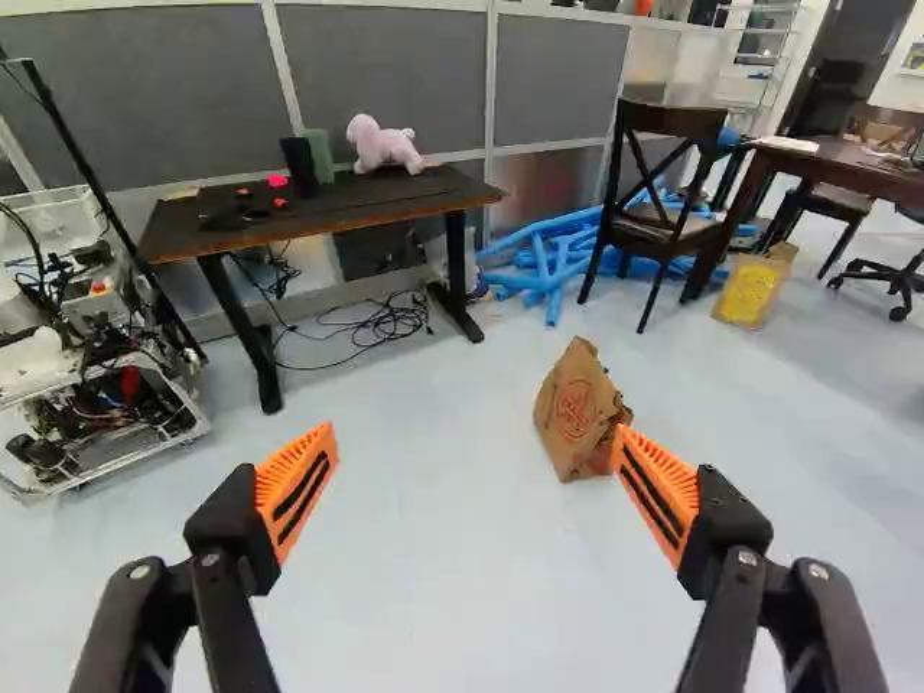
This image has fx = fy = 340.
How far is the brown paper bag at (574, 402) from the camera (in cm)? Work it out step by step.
Real span ~ 39.3 cm
Edges: (555, 364), (609, 472)
Span in pixels = sqrt((609 - 555)**2 + (472 - 364)**2) = 121 px
Depth = focal length * real span / span in pixels = 340 * 39.3 / 121 = 110.4 cm
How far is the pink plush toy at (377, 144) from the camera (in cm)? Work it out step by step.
Real span ~ 24.2 cm
Edges: (352, 144), (413, 145)
Span in pixels = sqrt((413 - 352)**2 + (145 - 144)**2) = 61 px
Depth = focal length * real span / span in pixels = 340 * 24.2 / 61 = 134.9 cm
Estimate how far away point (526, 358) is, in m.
1.546
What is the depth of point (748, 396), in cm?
139.9
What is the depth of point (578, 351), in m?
1.145
